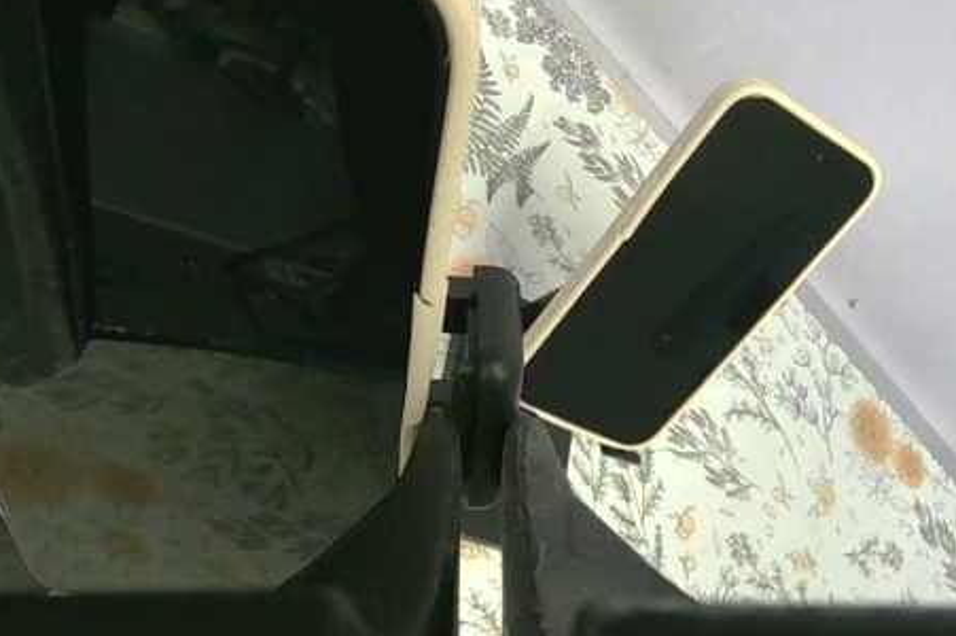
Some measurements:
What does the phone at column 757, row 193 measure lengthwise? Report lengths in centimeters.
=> Around 15 cm.
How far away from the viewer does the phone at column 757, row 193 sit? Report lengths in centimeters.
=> Around 32 cm.
